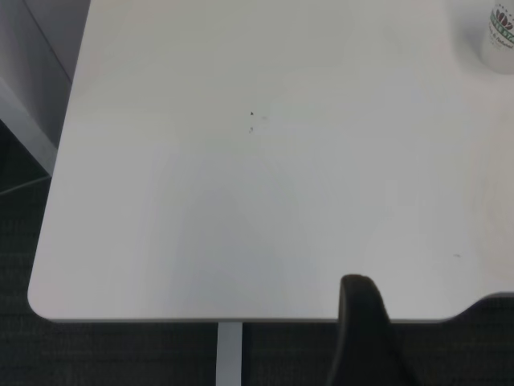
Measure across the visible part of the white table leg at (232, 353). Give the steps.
Actual size: about 6.2 cm
Edge pixels: (217, 353), (241, 354)
Size in the image = sqrt((241 - 217)^2 + (354 - 353)^2) = 24 px
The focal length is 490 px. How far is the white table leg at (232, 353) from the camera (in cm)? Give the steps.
Distance = focal length * actual size / size in the image = 490 * 6.2 / 24 = 126.6 cm
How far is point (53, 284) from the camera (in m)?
0.506
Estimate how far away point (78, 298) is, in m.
0.498
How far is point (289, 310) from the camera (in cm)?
48.3
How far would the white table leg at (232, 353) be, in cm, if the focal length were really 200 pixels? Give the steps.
Distance = focal length * actual size / size in the image = 200 * 6.2 / 24 = 51.7 cm
